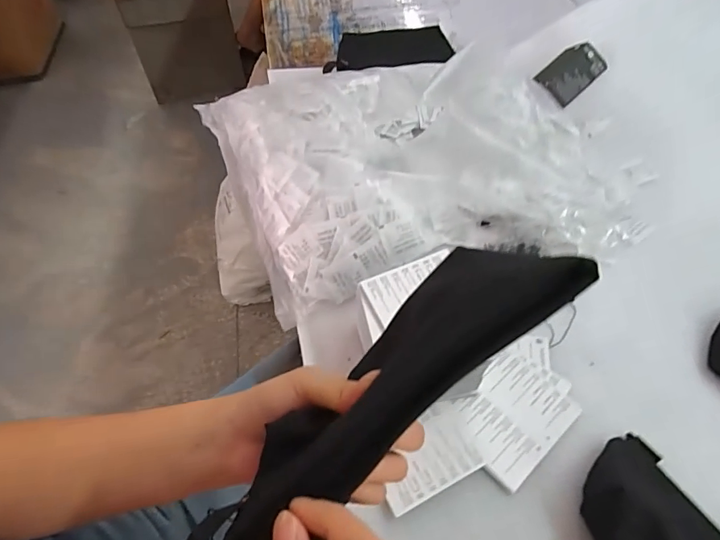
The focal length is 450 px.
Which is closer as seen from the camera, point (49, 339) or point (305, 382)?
point (305, 382)

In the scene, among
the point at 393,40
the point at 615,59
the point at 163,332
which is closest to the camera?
the point at 615,59

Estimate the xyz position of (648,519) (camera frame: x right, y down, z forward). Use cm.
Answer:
(19.8, 17.1, 31.1)

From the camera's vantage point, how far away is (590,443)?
1.257ft

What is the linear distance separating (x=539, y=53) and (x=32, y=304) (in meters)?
1.57

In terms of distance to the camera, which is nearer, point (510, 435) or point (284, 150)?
point (510, 435)

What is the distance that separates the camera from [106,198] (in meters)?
1.63

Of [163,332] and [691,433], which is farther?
[163,332]

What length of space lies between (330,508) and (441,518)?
217 mm

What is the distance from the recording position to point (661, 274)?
48.8 centimetres

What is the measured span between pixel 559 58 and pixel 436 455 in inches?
24.93

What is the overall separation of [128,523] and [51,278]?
140.0 centimetres

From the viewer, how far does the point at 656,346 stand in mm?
445

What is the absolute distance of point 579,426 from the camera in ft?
1.28

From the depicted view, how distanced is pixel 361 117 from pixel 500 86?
0.703 ft

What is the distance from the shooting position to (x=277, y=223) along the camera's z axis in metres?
0.50

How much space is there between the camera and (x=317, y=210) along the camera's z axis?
18.75 inches

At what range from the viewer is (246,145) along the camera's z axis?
1.825ft

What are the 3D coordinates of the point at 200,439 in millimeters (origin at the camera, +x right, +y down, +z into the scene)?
(-95, 100, 268)

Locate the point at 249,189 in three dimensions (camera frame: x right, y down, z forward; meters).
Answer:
(-0.135, -0.100, 0.556)

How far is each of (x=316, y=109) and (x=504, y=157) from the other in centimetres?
24.3

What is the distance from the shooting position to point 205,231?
5.005 ft

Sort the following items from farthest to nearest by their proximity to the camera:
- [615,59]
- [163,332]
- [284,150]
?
[163,332], [615,59], [284,150]
